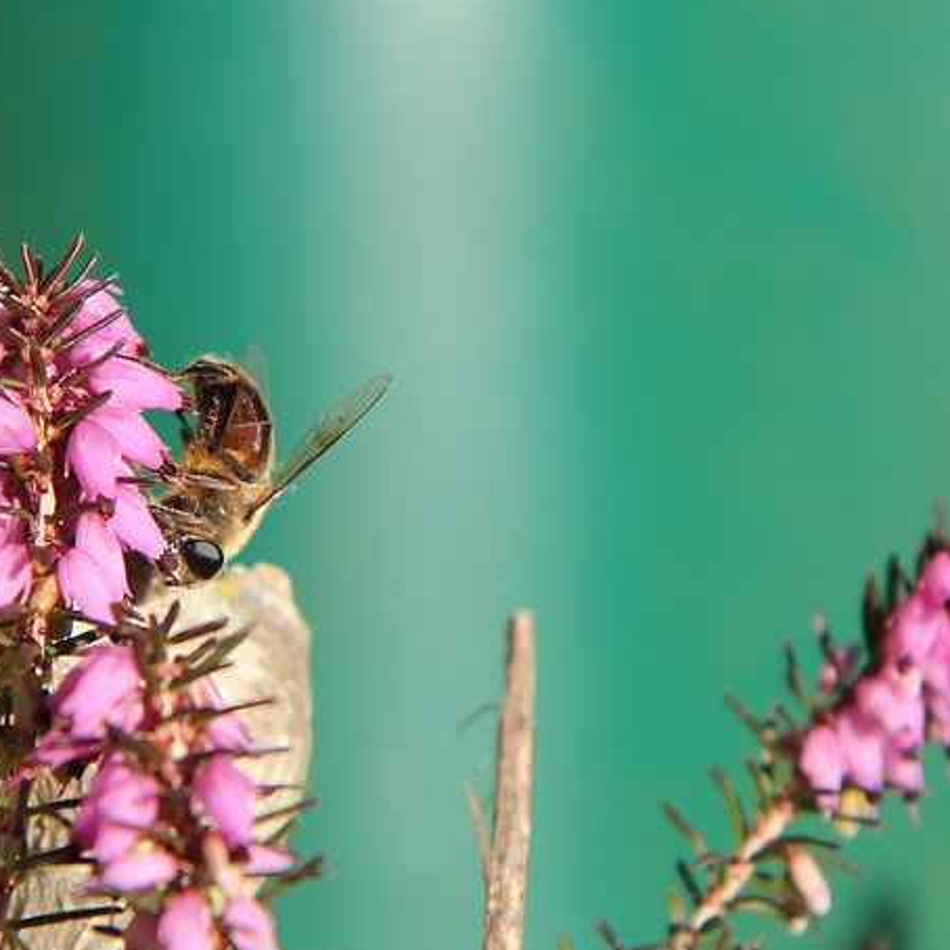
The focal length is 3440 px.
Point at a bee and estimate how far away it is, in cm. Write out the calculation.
Pixel: (235, 465)
Edges: (162, 578), (371, 377)
Span in pixels = √((371 - 162)² + (578 - 377)²) = 290 px
Real span ≈ 1.6 cm
Distance from the camera = focal length · real span / span in pixels = 3440 · 1.6 / 290 = 19.0 cm
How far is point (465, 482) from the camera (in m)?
0.28
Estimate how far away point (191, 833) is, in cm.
16.4
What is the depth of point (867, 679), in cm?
19.8
